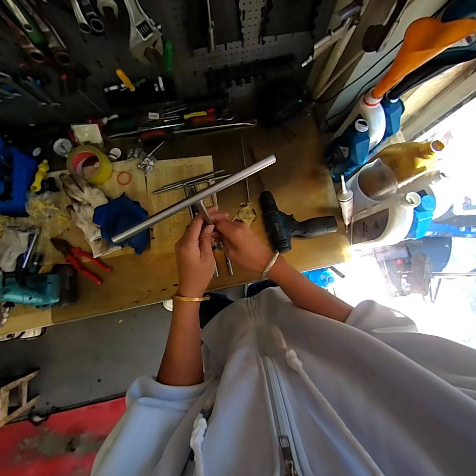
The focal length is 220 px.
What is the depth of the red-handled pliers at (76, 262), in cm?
62.7
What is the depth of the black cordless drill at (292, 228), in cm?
63.7
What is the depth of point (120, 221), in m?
0.579
